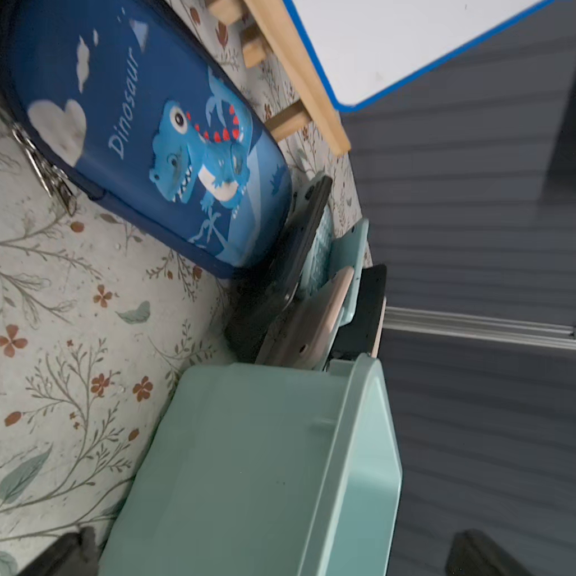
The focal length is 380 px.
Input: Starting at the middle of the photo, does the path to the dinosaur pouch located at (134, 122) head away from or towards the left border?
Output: Towards
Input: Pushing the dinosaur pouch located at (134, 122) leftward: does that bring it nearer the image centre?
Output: No
